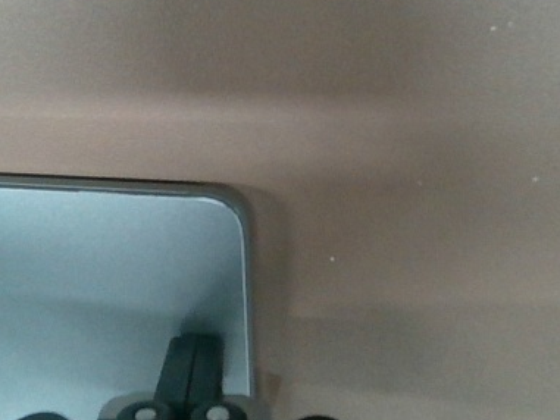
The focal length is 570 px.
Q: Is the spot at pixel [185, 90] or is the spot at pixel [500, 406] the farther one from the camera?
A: The spot at pixel [500, 406].
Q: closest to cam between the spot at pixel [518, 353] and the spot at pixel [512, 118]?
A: The spot at pixel [512, 118].
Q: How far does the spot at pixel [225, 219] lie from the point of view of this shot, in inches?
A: 5.8 in.
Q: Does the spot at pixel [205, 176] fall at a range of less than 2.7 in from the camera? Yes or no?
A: No.
